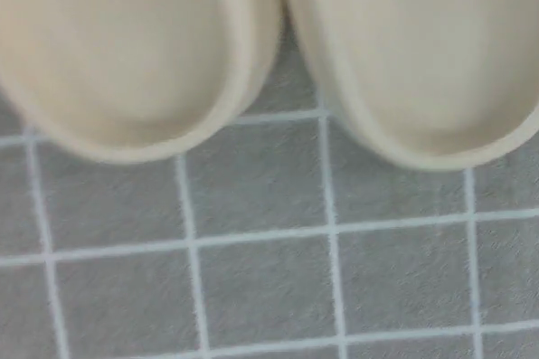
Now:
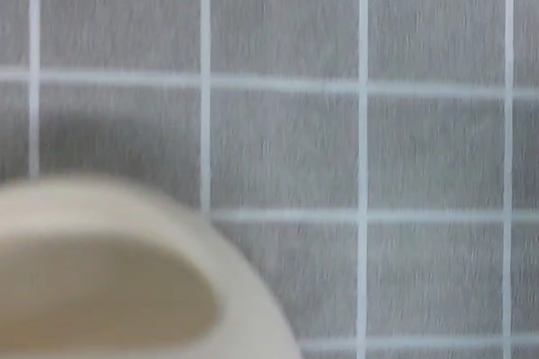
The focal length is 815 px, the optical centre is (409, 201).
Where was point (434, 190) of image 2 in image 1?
out of view
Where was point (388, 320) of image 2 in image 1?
out of view
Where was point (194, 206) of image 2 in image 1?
out of view
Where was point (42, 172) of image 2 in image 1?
out of view
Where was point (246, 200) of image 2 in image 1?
out of view
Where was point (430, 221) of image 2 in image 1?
out of view
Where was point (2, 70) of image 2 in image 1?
out of view
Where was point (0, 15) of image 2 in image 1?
out of view
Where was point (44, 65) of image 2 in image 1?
out of view
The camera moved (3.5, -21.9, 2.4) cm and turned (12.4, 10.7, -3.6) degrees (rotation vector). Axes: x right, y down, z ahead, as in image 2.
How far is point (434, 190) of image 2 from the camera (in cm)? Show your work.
Same point in image 1: out of view, so can't triangulate
Depth ≈ 26.0 cm
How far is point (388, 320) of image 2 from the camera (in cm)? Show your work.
Same point in image 1: out of view, so can't triangulate
Depth ≈ 25.7 cm
